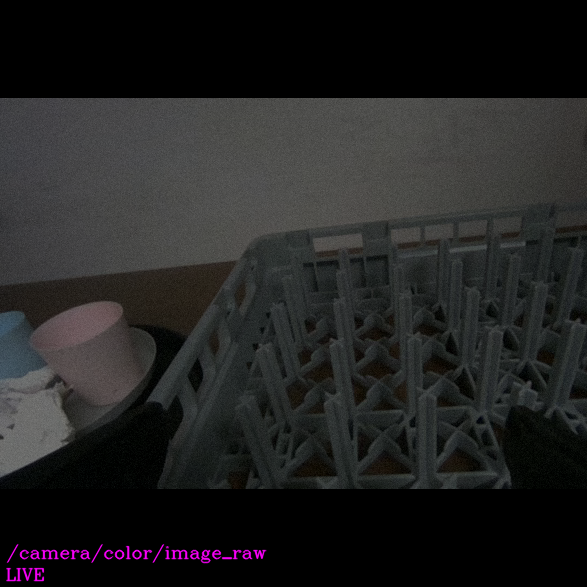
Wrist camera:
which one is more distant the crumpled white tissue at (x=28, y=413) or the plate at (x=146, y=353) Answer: the plate
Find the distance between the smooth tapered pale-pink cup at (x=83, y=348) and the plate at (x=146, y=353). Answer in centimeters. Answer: 7.7 cm
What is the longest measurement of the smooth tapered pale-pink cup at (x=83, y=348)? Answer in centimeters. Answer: 10.0 cm
